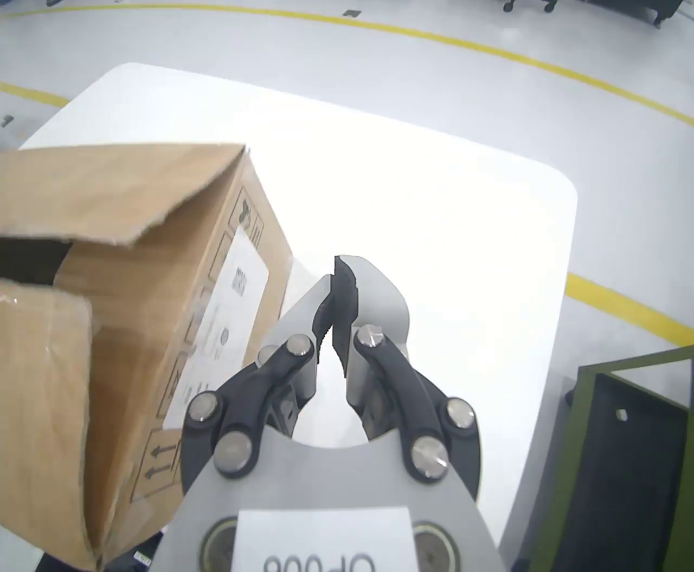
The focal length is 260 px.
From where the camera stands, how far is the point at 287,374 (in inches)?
3.05

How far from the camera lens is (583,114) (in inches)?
49.74

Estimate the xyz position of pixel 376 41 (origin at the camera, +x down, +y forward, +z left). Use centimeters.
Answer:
(-156.1, 161.4, -25.8)

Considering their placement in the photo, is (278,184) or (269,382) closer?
(269,382)

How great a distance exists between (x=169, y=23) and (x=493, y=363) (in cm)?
317.1

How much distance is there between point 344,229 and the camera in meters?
0.34

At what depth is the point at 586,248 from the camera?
37.38 inches

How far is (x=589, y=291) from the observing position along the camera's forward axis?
2.887ft

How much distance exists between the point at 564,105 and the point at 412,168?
1.67 meters

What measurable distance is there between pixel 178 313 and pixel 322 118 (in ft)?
1.35

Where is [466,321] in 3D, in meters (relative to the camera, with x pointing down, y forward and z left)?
(0.048, 0.281, -0.141)

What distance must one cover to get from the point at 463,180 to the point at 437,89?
1435 mm

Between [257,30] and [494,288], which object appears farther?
[257,30]

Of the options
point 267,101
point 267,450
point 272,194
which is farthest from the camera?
point 267,101

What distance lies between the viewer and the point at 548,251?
1.000 feet

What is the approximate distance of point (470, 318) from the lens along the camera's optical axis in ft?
0.92

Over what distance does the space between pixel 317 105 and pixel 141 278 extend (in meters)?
0.42

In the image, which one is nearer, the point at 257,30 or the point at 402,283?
the point at 402,283

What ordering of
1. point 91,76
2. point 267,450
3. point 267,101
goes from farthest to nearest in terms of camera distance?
1. point 91,76
2. point 267,101
3. point 267,450

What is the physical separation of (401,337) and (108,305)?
168 millimetres

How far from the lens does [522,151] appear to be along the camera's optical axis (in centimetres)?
117.1

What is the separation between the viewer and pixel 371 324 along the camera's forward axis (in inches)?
3.81

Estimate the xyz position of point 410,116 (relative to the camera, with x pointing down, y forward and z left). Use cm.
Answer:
(-84.1, 130.5, -38.0)
